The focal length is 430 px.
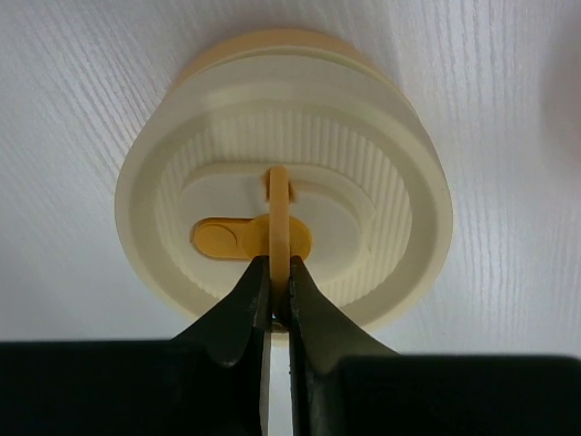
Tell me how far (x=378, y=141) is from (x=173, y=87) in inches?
3.79

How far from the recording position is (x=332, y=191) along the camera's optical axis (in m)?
0.141

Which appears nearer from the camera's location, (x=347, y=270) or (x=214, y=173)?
(x=214, y=173)

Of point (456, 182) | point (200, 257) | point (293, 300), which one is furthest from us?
point (456, 182)

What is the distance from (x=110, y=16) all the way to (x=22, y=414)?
0.168 m

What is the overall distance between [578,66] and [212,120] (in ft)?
0.535

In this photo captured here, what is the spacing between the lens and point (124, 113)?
18.6 cm

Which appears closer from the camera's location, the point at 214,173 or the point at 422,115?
the point at 214,173

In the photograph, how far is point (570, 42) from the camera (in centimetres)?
18.1

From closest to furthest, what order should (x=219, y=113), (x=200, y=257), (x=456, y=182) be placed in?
(x=219, y=113) → (x=200, y=257) → (x=456, y=182)

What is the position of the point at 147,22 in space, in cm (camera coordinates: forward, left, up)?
(16.5, 5.6, 7.7)

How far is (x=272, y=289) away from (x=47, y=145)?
0.145 meters

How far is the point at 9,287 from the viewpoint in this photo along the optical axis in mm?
245

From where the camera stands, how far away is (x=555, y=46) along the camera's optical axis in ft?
0.597

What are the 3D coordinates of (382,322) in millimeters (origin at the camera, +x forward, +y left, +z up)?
(169, -35, -41)

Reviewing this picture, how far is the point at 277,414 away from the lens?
4.22 inches

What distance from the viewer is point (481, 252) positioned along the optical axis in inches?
9.88

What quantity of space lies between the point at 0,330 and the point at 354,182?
0.255 metres

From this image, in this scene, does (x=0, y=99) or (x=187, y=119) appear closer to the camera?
(x=187, y=119)

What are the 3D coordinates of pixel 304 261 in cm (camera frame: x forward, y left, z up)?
(15.3, -0.5, -1.5)

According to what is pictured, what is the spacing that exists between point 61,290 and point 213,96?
7.27 inches

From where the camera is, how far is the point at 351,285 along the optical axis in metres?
0.166

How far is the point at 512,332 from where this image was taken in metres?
0.299
